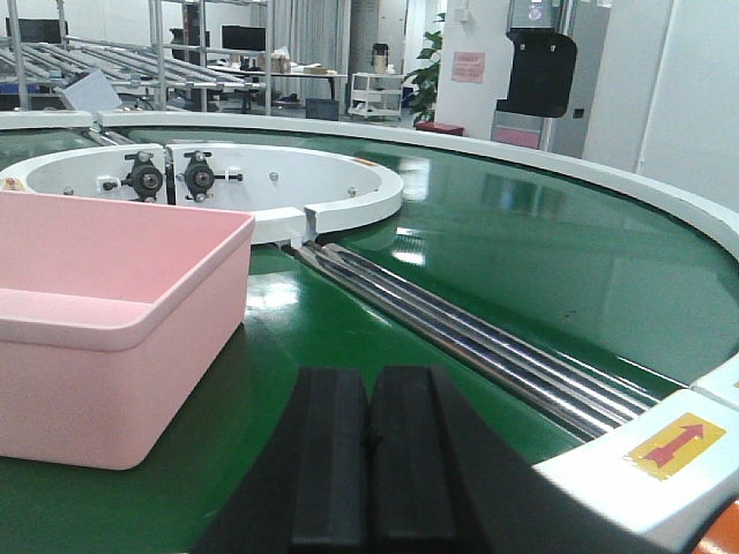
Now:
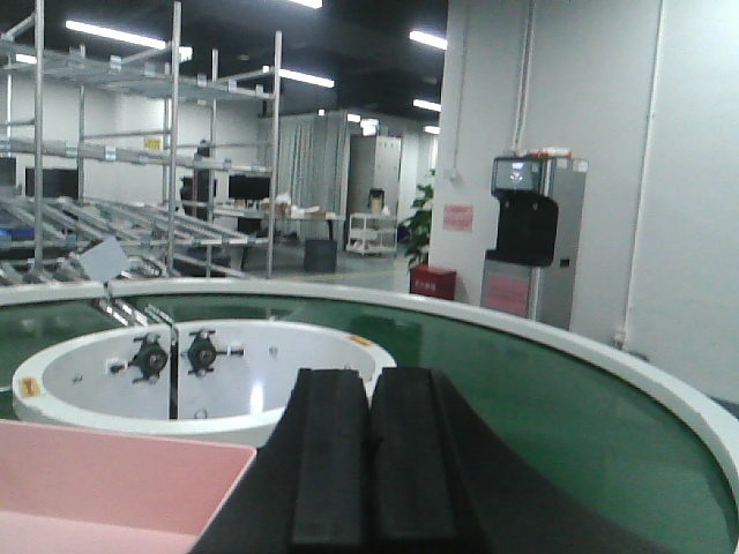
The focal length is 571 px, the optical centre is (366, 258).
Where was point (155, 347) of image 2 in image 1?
[148, 167]
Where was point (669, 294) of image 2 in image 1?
[684, 145]
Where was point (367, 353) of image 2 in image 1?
[373, 172]
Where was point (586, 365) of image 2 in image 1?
[600, 188]
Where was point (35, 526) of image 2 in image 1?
[25, 297]
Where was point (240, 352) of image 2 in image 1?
[239, 177]
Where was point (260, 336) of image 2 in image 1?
[259, 160]
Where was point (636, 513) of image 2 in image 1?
[652, 298]
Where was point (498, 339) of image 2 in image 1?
[509, 168]
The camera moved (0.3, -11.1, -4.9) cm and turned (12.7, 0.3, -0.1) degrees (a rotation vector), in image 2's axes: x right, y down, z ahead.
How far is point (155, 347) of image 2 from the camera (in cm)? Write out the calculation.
Match in image 1: (148, 167)
Lens distortion: small
Without the rotation = (148, 167) rotated by (-12.7, -0.3, 0.1) degrees = (147, 294)
Parallax in y = 294 − 347 = -53 px
Pixels from centre = 294 − 258 = 36 px
Depth = (focal length × move down − pixels from centre × move ahead) ÷ parallax = (571 × (-11.1) − 36 × (-4.9)) ÷ (-53) = (-6338.1 − (-176.4)) ÷ (-53) = -6161.7 ÷ (-53) = 116.3 cm
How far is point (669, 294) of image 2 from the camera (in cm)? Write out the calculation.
Match in image 1: (684, 145)
Lens distortion: small
Without the rotation = (684, 145) rotated by (-12.7, -0.3, 0.1) degrees = (674, 274)
Parallax in y = 274 − 294 = -20 px
Pixels from centre = 274 − 258 = 16 px
Depth = (focal length × move down − pixels from centre × move ahead) ÷ parallax = (571 × (-11.1) − 16 × (-4.9)) ÷ (-20) = (-6338.1 − (-78.4)) ÷ (-20) = -6259.7 ÷ (-20) = 313.0 cm
